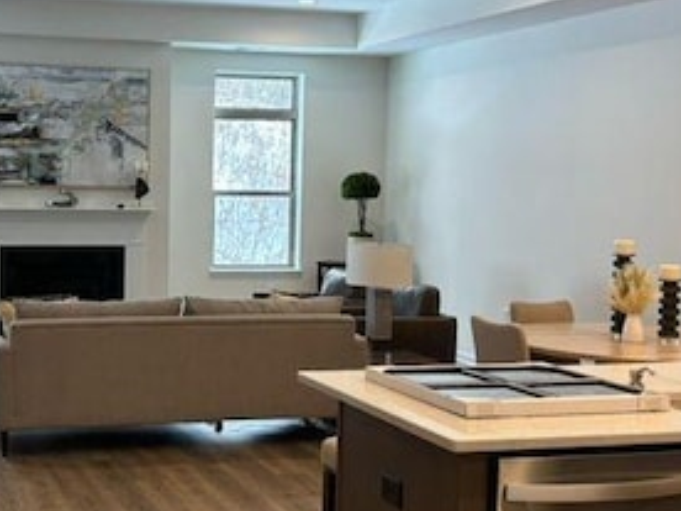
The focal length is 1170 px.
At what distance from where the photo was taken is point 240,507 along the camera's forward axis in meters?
5.22

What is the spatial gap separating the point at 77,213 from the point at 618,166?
4352mm

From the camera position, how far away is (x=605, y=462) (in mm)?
2884

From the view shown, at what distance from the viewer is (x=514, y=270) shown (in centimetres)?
913

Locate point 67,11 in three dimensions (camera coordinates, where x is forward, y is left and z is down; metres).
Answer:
(9.33, 2.22, -2.00)

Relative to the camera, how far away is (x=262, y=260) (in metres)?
10.9

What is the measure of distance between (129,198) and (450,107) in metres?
2.83

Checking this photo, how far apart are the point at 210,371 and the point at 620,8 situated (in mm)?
3786

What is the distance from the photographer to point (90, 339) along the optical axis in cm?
589

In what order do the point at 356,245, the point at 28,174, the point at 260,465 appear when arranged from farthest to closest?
the point at 28,174
the point at 356,245
the point at 260,465

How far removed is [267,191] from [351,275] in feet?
12.8

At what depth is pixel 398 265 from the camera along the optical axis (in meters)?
6.88

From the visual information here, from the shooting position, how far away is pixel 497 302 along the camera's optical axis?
9.36 m

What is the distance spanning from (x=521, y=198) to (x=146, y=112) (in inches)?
126

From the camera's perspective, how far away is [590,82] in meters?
8.29

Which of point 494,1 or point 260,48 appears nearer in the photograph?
point 494,1

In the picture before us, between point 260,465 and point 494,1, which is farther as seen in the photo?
point 494,1

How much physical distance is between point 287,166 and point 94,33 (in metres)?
2.37

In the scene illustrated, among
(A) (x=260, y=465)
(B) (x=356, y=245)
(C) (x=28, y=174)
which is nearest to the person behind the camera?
(A) (x=260, y=465)

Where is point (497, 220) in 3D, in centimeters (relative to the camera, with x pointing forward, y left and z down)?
(935, -120, -27)

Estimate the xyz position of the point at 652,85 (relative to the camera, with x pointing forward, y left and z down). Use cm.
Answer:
(770, -194, -108)

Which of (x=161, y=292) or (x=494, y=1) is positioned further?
(x=161, y=292)

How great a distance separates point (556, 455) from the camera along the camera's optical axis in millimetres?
2821
